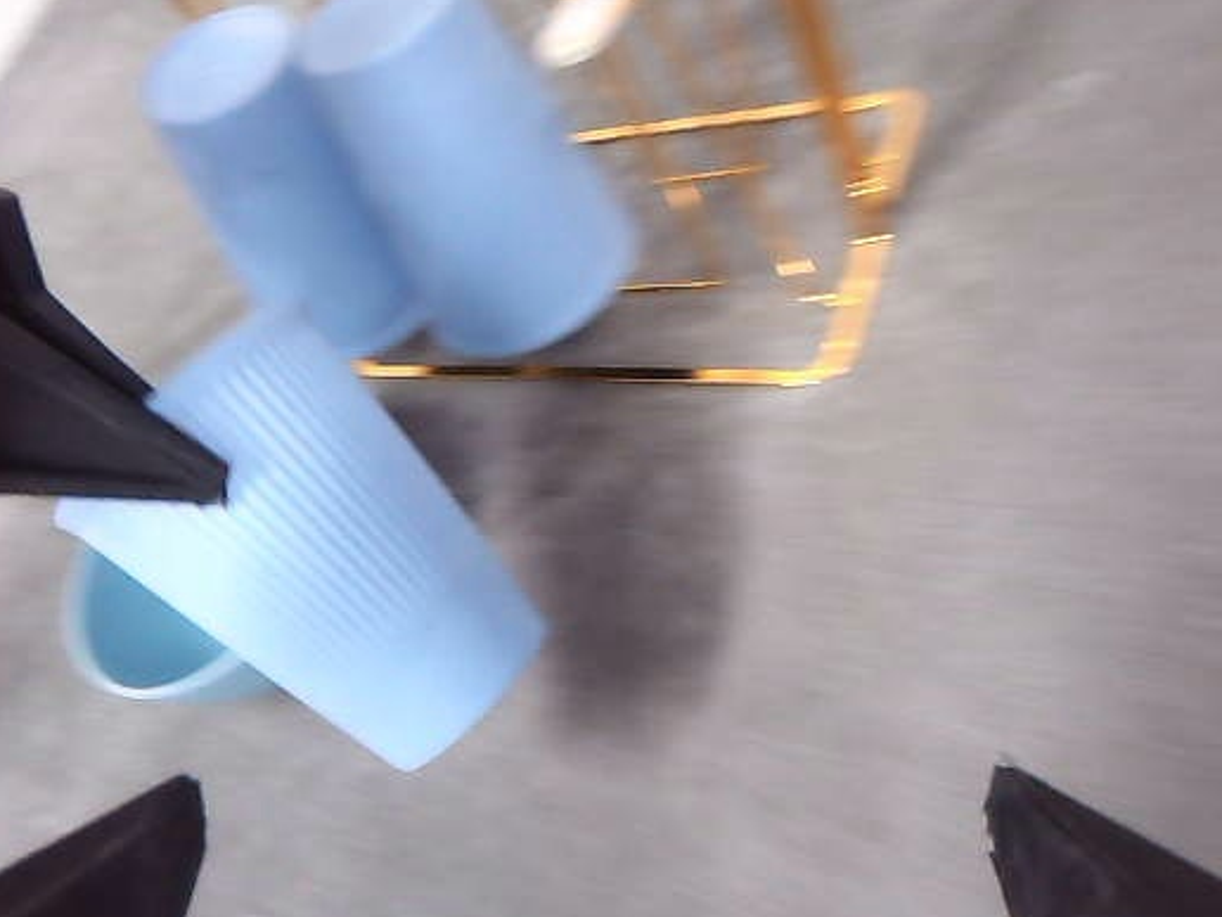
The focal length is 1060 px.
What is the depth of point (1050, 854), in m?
0.106
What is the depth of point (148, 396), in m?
0.200
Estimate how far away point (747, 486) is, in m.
0.362
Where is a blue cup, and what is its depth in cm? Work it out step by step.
Pixel: (500, 212)
Edges: (375, 202), (558, 108)
Apparent size = √((558 - 375)² + (202 - 108)²) = 206 px
Actual size ≈ 6.6 cm
Depth = focal length × actual size / apparent size = 1060 × 6.6 / 206 = 34.0 cm
